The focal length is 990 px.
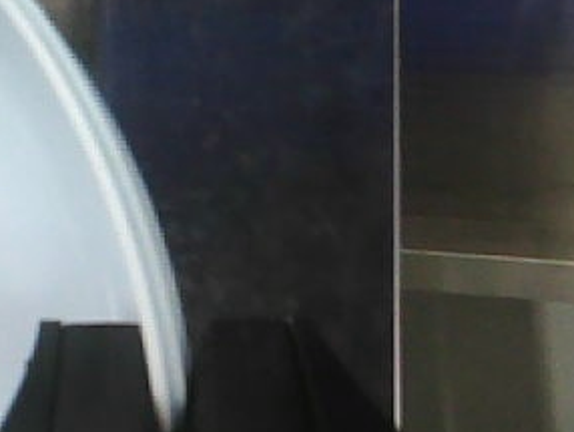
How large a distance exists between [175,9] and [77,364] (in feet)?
1.136

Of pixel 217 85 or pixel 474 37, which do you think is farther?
pixel 474 37

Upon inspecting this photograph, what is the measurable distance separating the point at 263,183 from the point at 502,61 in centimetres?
59.4

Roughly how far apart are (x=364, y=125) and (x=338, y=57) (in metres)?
0.040

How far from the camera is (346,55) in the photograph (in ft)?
1.341

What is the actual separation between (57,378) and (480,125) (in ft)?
2.611

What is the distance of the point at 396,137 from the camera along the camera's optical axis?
379 mm

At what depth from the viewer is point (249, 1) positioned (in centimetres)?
43.5

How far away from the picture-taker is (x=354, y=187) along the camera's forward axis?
14.37 inches

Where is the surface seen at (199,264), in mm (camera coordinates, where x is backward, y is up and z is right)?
(-344, -17, -30)

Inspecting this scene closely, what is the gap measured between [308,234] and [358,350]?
0.156 ft

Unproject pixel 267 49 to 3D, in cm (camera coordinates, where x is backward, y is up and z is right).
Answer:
(-41.2, 7.0, -0.8)

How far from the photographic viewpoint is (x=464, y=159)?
852mm

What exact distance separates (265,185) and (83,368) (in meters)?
0.263

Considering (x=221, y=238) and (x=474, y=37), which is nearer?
(x=221, y=238)

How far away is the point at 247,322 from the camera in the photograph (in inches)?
4.49

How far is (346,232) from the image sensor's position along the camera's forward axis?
354mm

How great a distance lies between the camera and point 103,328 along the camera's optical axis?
0.110 m

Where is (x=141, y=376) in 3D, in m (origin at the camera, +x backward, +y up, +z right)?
(-0.103, -0.017, -0.015)

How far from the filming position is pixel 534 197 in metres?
0.889
